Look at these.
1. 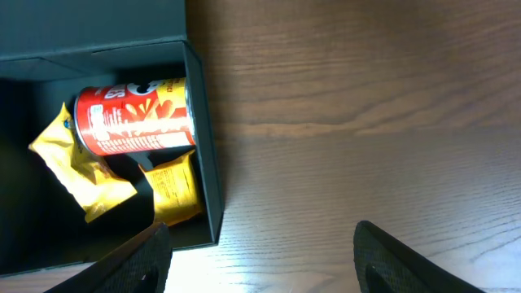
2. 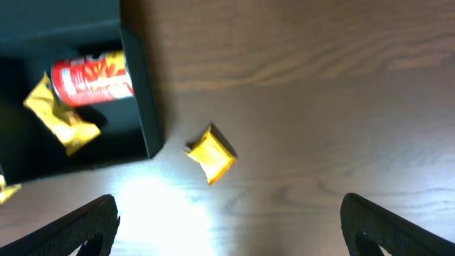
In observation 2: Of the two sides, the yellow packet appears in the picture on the left.
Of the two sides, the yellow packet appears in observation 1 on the left.
